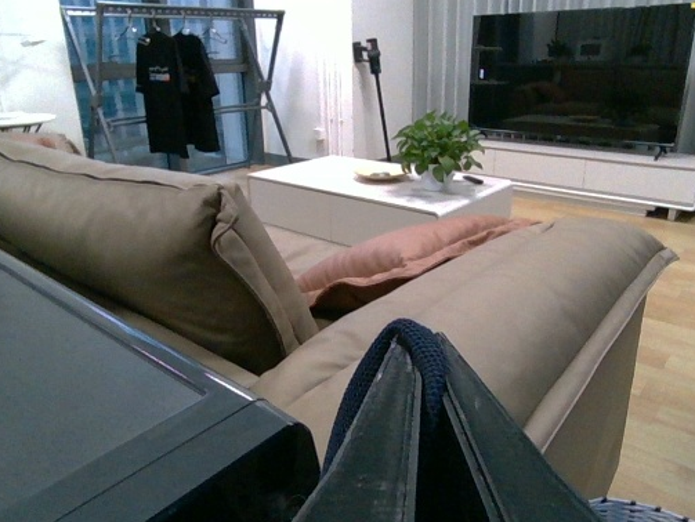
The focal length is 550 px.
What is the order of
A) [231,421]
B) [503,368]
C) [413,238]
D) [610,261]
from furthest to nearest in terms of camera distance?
[413,238] → [610,261] → [503,368] → [231,421]

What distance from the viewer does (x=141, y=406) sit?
324mm

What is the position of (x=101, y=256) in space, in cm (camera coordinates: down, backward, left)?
(-0.7, -73.7, 32.7)

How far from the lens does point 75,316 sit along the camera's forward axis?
1.439 feet

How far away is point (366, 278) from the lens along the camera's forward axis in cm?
110.1

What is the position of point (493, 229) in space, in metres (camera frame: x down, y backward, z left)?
(-0.069, -1.214, -0.325)

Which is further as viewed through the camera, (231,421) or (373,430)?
(231,421)

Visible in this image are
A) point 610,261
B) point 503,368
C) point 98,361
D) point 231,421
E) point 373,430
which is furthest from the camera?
point 610,261

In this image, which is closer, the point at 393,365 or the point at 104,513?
the point at 393,365

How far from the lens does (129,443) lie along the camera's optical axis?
290mm

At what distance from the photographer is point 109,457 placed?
0.280 meters

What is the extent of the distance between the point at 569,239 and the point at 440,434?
0.990 meters

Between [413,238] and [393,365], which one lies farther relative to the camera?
[413,238]

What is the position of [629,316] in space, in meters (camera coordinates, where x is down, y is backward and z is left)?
(0.094, -0.922, -0.478)

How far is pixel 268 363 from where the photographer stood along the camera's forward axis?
28.80 inches

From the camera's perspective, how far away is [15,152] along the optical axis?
3.201 ft

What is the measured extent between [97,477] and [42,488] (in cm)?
2.4

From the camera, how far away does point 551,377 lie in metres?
0.678

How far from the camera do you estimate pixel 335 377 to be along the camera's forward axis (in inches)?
22.60

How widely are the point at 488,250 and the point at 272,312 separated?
1.523 feet

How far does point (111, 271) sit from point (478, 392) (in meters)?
0.730

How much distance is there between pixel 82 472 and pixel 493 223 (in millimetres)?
1102

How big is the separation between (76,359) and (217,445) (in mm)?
154
